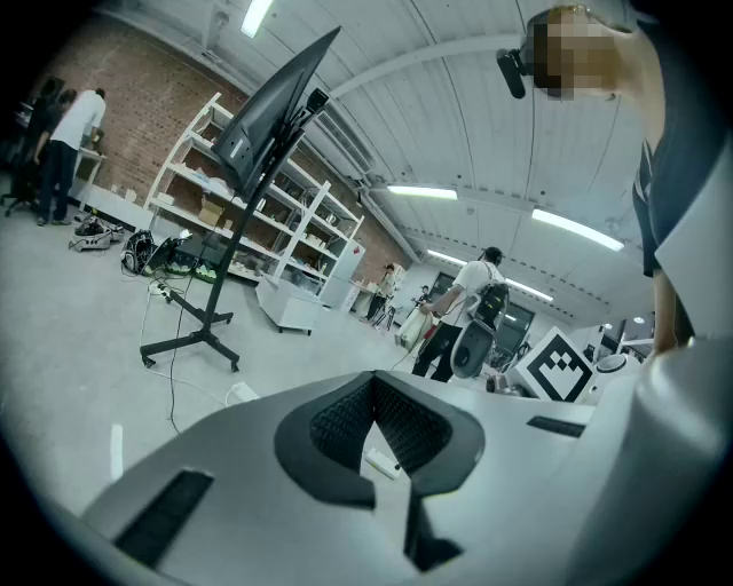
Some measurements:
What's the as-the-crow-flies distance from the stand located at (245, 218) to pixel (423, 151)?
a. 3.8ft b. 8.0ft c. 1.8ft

b

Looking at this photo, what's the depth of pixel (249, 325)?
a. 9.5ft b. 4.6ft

b

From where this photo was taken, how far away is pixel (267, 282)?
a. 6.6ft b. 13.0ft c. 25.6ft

a

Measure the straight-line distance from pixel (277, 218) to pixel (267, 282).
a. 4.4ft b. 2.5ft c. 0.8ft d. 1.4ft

a

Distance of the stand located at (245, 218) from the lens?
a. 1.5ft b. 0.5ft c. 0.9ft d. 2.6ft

d

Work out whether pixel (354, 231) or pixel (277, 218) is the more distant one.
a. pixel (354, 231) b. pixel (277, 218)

a

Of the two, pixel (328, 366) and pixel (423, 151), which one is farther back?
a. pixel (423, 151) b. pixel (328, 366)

a

